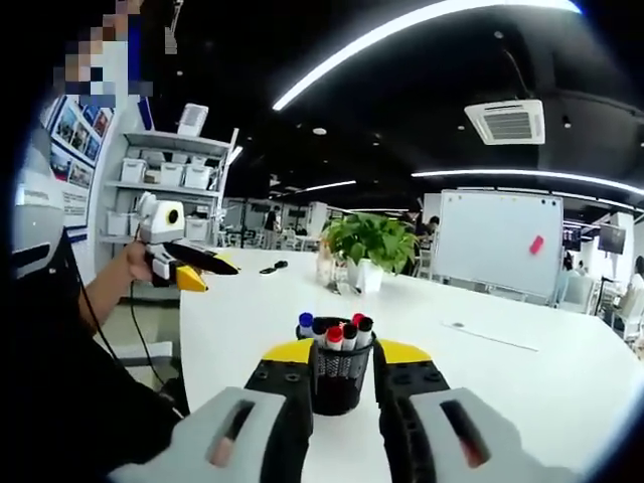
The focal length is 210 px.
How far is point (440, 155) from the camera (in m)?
3.222
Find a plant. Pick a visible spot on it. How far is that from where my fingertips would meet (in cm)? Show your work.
Where the fingertips would meet: pixel (355, 332), depth ≈ 12.8 cm
Plant: pixel (378, 238), depth ≈ 71.9 cm
Ahead = object depth − fingertip depth = 71.9 − 12.8 = 59.1 cm
Right of the fingertips ≈ 13.1 cm
Down from the fingertips ≈ -7.9 cm
Distance = √(ahead² + right² + down²) = √(59.1² + 13.1² + (-7.9)²) = 61.0 cm
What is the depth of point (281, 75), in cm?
191.5
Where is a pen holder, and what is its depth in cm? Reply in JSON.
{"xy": [338, 371], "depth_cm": 18.4}
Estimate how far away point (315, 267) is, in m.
1.286
